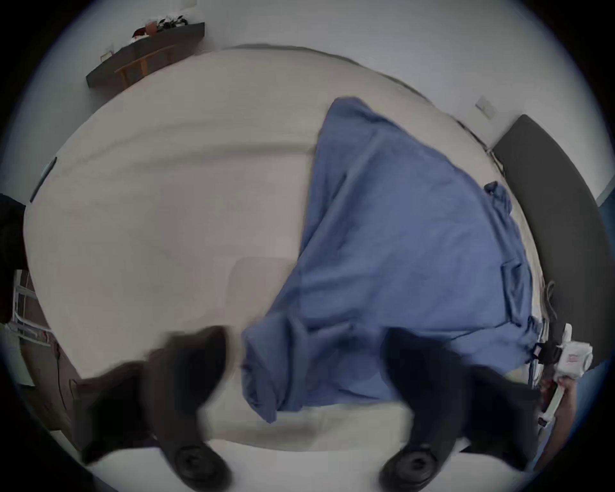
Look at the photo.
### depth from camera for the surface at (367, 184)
20.9cm.

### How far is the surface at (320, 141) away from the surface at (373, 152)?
7.2cm.

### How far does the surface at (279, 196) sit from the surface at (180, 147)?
14.8cm.

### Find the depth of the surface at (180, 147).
16.4cm.

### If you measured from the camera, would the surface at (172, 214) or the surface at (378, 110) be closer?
The surface at (172, 214).

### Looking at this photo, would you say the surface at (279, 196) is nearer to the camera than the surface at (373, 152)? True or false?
True.

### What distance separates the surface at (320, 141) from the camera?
21.0cm.

